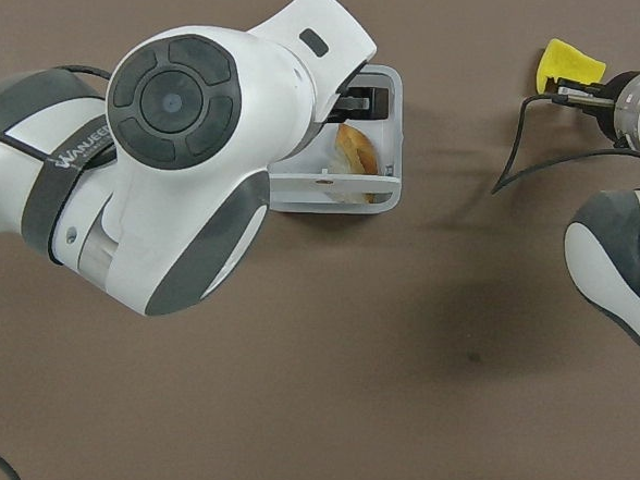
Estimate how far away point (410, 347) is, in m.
0.85
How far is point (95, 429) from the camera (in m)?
0.83
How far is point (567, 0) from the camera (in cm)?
90.8
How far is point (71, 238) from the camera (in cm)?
43.0
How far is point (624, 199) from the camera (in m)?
0.59
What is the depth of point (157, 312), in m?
0.44
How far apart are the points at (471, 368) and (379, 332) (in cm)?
11.3
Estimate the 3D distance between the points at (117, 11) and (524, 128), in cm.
50.4
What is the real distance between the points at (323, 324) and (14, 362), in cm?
34.7
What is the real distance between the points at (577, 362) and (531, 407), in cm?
7.3
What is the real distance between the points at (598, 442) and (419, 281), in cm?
26.8
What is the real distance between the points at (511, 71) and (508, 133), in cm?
7.6
